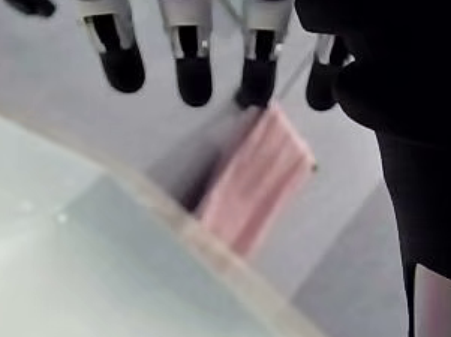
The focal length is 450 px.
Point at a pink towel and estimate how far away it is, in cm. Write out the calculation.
Pixel: (270, 167)
Edges: (229, 159), (288, 201)
Span in the image = √((288 - 229)² + (201 - 159)²) = 72 px
Actual span ≈ 14.5 cm
Distance = focal length · actual span / span in the image = 450 · 14.5 / 72 = 90.6 cm
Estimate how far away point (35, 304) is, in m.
0.369
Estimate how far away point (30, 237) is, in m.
0.438
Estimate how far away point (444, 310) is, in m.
0.077
